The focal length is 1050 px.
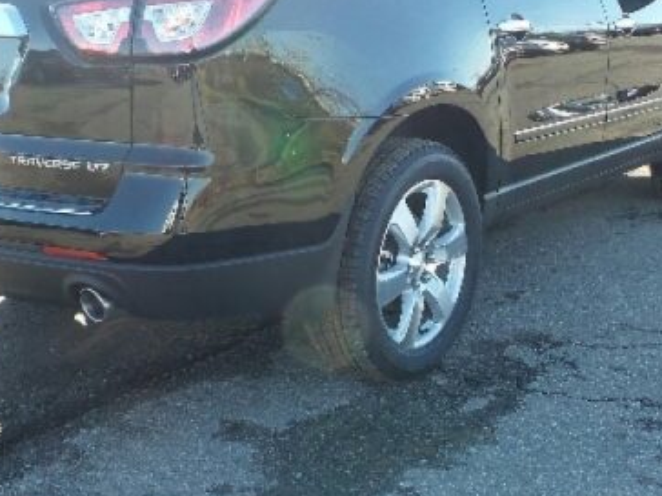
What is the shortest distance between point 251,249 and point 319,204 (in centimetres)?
27

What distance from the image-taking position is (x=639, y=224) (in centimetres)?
577

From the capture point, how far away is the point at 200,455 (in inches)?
124

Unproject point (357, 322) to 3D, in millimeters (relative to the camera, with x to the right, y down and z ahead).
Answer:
(86, 243, 3414)

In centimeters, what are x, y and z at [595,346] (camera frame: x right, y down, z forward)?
(101, 38, 401)

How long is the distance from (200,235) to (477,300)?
1881 millimetres

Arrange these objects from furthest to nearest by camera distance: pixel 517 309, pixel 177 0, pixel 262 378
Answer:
pixel 517 309, pixel 262 378, pixel 177 0

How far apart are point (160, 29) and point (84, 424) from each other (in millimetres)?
1302

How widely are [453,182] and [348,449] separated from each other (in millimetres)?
1096

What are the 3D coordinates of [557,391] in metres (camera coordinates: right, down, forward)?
(0.78, 0.49, 3.60)

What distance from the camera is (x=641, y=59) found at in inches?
201

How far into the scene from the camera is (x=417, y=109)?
3.47 metres

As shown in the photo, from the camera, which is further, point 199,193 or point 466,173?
point 466,173

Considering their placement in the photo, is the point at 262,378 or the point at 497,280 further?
the point at 497,280

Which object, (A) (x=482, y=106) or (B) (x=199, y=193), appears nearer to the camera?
(B) (x=199, y=193)

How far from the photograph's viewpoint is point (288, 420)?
3370 millimetres

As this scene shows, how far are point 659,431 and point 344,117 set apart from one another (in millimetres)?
1394

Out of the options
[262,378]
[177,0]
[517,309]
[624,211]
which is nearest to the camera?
[177,0]

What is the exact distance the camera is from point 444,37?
359 centimetres

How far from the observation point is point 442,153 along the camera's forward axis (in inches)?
144

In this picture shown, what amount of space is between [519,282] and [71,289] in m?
2.37

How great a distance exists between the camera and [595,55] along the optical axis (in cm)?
465

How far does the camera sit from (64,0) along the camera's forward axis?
9.48 feet
